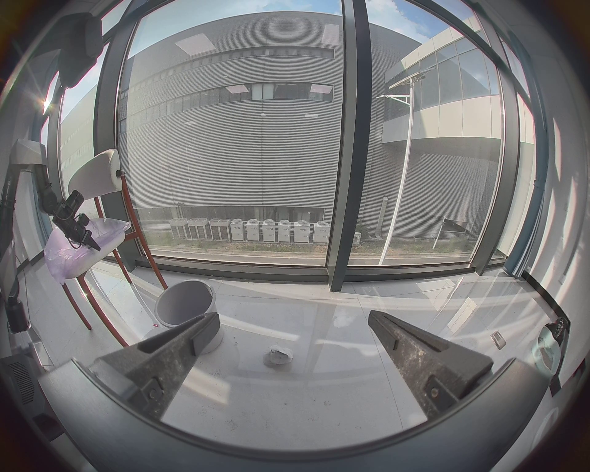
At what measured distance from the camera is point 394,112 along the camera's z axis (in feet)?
1.874

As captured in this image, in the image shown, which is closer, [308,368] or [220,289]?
[308,368]

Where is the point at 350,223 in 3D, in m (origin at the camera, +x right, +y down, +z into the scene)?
(0.247, -0.056, 0.678)

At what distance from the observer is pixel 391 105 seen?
55.4 centimetres

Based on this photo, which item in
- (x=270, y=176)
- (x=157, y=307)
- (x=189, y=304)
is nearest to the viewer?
(x=157, y=307)

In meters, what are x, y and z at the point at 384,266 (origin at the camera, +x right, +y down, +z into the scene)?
(0.609, 0.201, 0.975)

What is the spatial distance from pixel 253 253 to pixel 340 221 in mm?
539

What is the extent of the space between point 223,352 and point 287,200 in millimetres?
744

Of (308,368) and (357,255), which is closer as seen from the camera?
(308,368)

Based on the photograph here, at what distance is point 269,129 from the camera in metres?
0.648

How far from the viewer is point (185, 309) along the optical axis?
1.776 ft

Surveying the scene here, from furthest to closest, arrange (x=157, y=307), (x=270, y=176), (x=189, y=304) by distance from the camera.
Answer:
(x=270, y=176)
(x=189, y=304)
(x=157, y=307)

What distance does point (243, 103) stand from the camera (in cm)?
58.8

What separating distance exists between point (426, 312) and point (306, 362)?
2.275 feet

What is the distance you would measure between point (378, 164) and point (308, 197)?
39.1cm

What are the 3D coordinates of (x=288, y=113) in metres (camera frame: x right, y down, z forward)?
(-0.023, -0.558, 0.616)

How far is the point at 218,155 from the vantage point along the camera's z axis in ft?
2.293

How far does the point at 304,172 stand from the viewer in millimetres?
742

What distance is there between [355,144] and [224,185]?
0.646 m

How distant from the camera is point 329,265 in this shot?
0.881m

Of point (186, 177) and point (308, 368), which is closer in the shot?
point (308, 368)

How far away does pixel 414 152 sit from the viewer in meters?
0.651

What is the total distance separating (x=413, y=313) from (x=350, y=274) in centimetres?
42.5
